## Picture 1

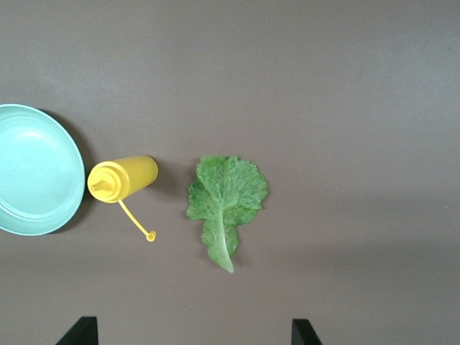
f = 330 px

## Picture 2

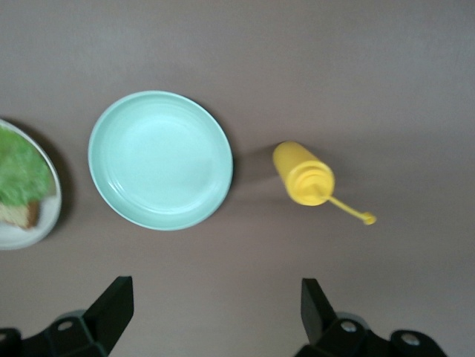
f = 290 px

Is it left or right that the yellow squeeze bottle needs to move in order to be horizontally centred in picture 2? left
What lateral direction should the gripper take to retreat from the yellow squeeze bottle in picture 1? right
